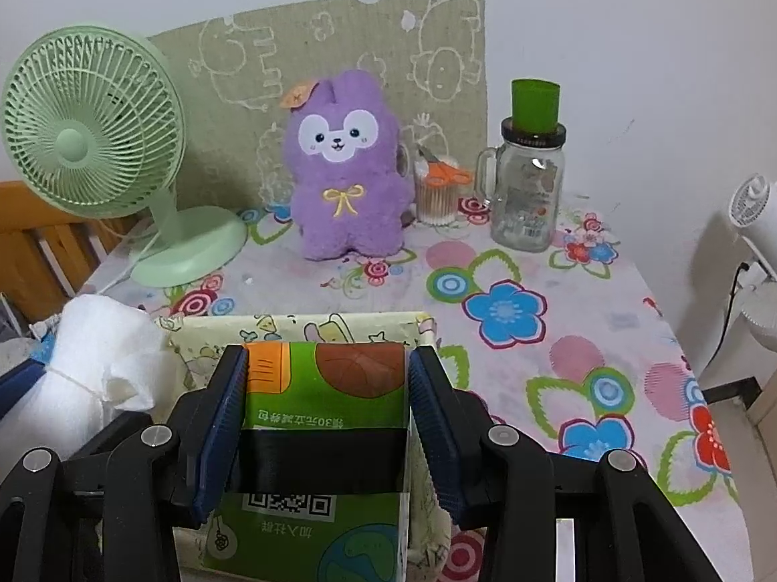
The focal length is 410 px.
Could you estimate how far the green desk fan is from the camera? No need to be exact. 32 cm.
teleop here, will the purple plush fit between the pads at 20 cm open? Write 1 for yes and 0 for no. 1
I want to know how far the green lid is from the camera. No need to be exact. 35 cm.
If I'm looking through this camera, how far away is the purple plush? No need to be exact. 44 cm.
